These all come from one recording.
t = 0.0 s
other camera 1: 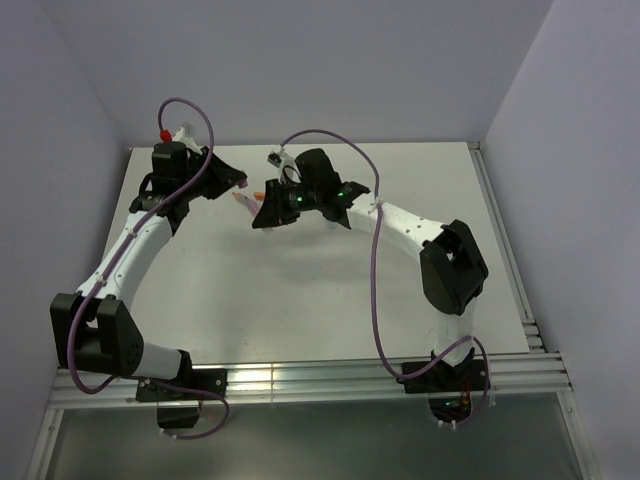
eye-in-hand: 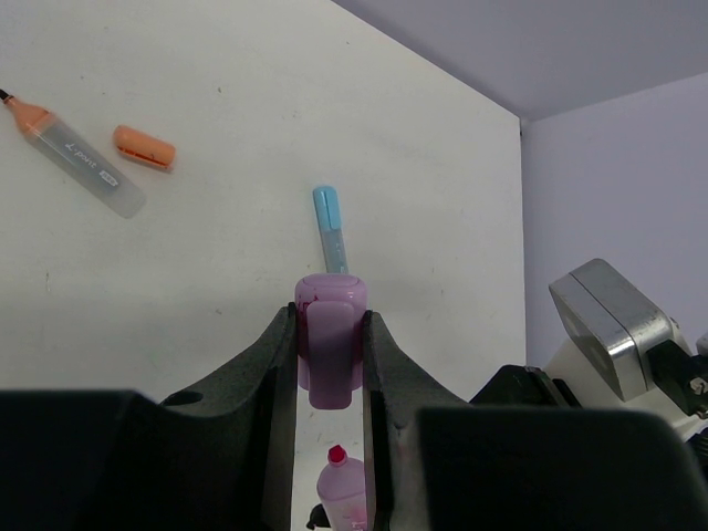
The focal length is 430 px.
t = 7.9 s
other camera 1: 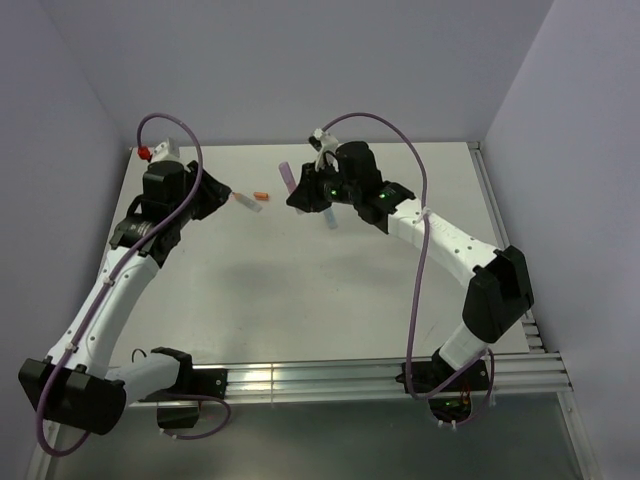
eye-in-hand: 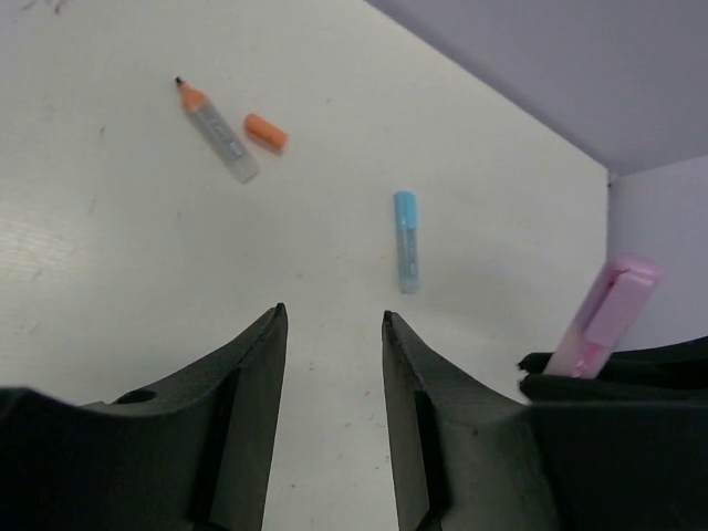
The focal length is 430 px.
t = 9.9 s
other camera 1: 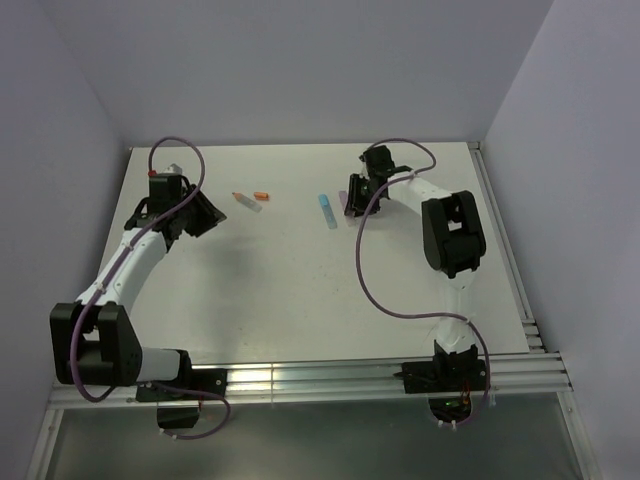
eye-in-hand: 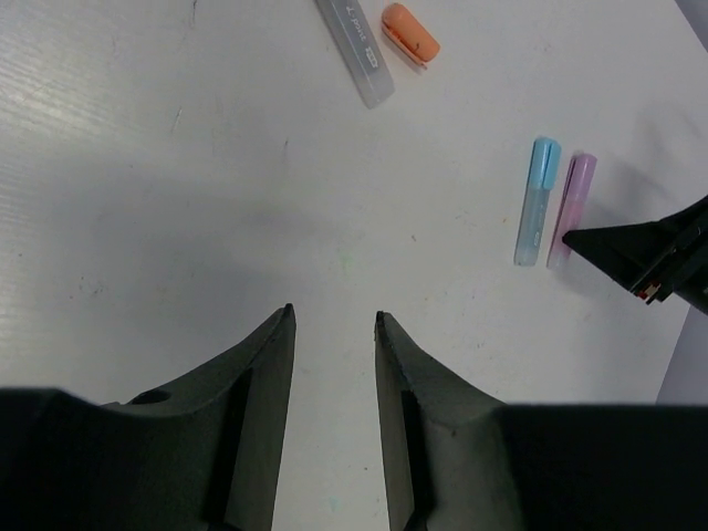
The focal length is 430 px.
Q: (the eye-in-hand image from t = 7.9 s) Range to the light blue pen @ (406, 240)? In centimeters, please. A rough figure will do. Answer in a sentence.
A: I'd say 50 centimetres.
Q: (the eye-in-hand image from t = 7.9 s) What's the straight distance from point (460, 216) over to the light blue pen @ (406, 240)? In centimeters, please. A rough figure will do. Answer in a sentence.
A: It's about 11 centimetres.
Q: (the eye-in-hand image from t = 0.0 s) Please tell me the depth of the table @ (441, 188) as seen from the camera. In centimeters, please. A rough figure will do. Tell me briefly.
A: Approximately 61 centimetres.
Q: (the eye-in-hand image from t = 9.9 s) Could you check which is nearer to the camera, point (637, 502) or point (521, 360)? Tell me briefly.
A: Looks like point (637, 502).
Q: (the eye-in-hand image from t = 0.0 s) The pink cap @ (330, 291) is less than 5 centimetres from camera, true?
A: No
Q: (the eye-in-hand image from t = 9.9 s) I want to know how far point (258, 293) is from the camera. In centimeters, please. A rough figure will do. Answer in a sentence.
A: I'd estimate 28 centimetres.
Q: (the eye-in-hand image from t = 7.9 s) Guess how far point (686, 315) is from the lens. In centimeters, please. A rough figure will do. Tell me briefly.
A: Roughly 71 centimetres from the viewpoint.
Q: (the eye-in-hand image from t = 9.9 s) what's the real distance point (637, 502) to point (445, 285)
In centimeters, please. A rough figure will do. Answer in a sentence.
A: It comes to 35 centimetres.
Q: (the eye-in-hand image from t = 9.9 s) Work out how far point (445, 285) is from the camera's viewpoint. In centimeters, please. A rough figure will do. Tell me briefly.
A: About 37 centimetres from the camera.
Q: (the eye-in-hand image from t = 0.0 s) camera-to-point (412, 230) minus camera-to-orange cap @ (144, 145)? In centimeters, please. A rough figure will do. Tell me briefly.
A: Roughly 25 centimetres.
